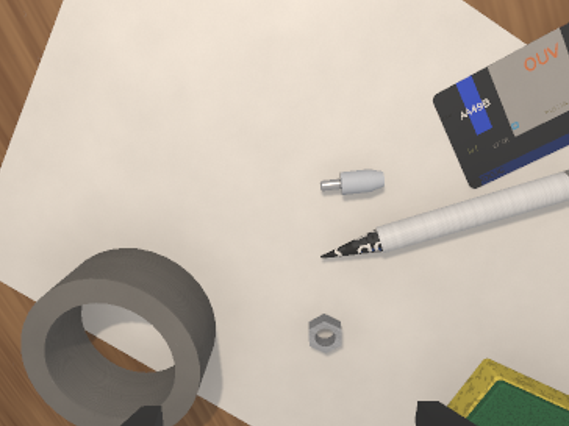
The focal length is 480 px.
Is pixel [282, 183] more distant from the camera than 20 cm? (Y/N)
Y.
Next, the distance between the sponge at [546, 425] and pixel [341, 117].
A straight line from the sponge at [546, 425] to pixel [341, 117] would be 20 cm long.
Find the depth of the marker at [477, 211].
From the viewpoint of this photo, the marker at [477, 211] is 26 cm away.
